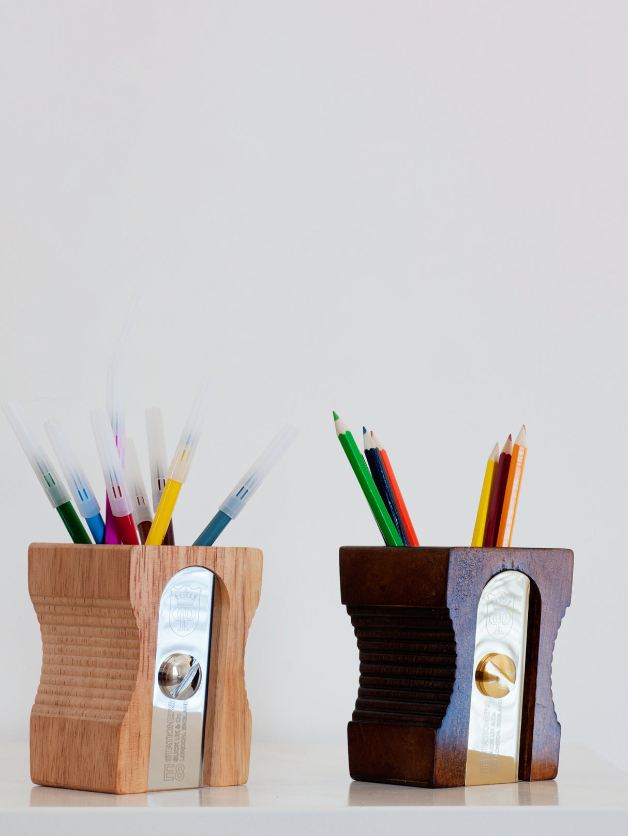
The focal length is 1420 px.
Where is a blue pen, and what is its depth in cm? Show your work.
Pixel: (77, 480)
Edge pixels: (50, 420), (102, 542)
Span in the image = sqrt((102 - 50)^2 + (542 - 420)^2) = 133 px
Real span: about 5.6 cm
Depth = focal length * real span / span in the image = 1420 * 5.6 / 133 = 59.8 cm
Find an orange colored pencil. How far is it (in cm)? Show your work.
Pixel: (512, 489)
Edge pixels: (503, 545), (524, 424)
Span in the image = sqrt((524 - 503)^2 + (545 - 424)^2) = 123 px
Real span: about 5.5 cm
Depth = focal length * real span / span in the image = 1420 * 5.5 / 123 = 63.5 cm
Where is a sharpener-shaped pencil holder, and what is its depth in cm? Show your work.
Pixel: (142, 665)
Edge pixels: (129, 791), (154, 546)
Span in the image = sqrt((154 - 129)^2 + (791 - 546)^2) = 246 px
Real span: about 10.1 cm
Depth = focal length * real span / span in the image = 1420 * 10.1 / 246 = 58.3 cm
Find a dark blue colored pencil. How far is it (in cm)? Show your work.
Pixel: (384, 484)
Edge pixels: (362, 427), (406, 545)
Span in the image = sqrt((406 - 362)^2 + (545 - 427)^2) = 126 px
Real span: about 5.6 cm
Depth = focal length * real span / span in the image = 1420 * 5.6 / 126 = 63.1 cm
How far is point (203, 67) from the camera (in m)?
0.774
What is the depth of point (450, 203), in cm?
78.5
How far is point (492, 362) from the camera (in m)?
0.779
